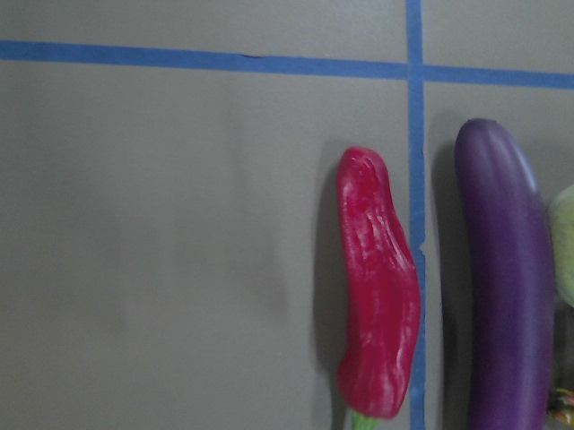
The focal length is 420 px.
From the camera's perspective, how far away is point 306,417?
0.230 m

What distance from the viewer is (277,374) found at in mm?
229

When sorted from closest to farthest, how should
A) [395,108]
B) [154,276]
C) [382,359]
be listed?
[382,359], [154,276], [395,108]

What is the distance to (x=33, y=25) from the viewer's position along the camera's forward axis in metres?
0.211

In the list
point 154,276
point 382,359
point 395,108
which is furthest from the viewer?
point 395,108

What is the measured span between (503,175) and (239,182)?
13.8cm

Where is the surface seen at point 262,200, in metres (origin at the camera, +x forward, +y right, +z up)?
(0.230, -0.014, 0.009)

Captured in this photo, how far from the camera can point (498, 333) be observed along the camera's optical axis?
8.45 inches

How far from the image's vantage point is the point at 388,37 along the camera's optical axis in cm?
24.4

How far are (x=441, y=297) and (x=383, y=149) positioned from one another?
0.306 ft

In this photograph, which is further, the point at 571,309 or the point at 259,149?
the point at 571,309

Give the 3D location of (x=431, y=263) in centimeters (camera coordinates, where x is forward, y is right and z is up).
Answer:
(24.3, 8.5, -2.8)

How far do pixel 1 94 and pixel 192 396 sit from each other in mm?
183

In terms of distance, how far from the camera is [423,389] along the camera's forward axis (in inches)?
9.44

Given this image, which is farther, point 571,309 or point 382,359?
point 571,309

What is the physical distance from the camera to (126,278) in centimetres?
21.6

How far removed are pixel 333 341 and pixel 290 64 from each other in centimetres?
15.7

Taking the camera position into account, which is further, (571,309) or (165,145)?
(571,309)

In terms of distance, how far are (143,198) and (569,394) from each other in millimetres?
271

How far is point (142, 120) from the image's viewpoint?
0.219m

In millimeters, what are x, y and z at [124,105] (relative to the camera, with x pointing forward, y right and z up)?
(217, -85, 58)

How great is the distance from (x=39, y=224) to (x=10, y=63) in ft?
0.271

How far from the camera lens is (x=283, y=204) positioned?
0.759 ft
